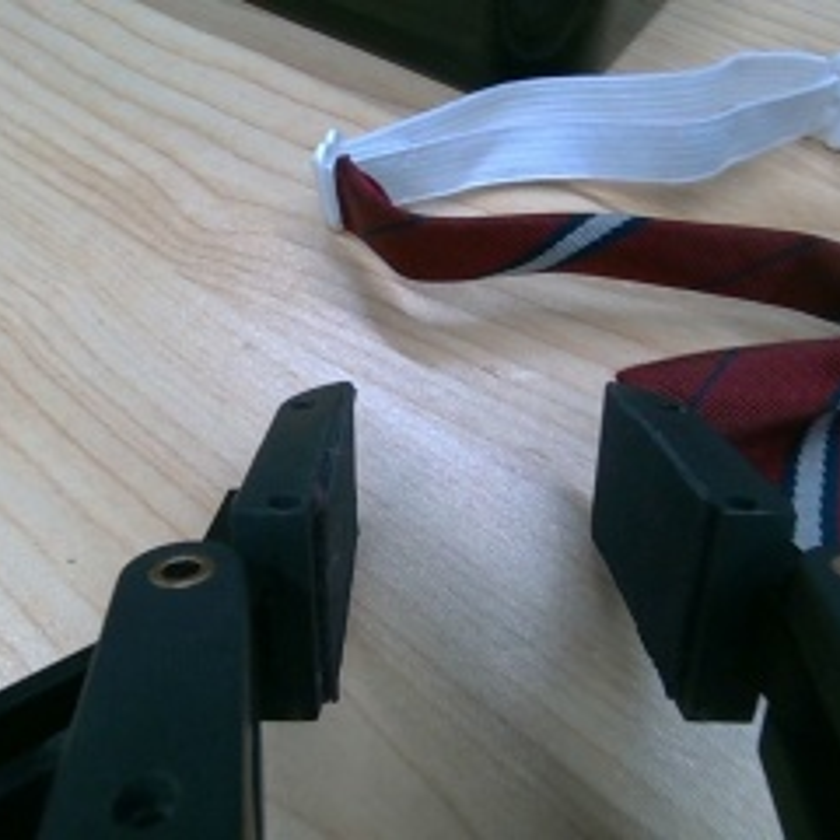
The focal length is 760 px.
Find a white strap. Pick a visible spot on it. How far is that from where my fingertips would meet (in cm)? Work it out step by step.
Where the fingertips would meet: pixel (475, 464), depth ≈ 11.2 cm
White strap: pixel (659, 127), depth ≈ 13.9 cm
Forward = object depth − fingertip depth = 13.9 − 11.2 = 2.7 cm
Right of the fingertips ≈ 3.6 cm
Down from the fingertips ≈ -6.0 cm
Distance = √(forward² + right² + down²) = √(2.7² + 3.6² + (-6.0)²) = 7.5 cm
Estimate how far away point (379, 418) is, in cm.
12.1
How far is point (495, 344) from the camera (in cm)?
12.7
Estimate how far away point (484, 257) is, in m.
0.123
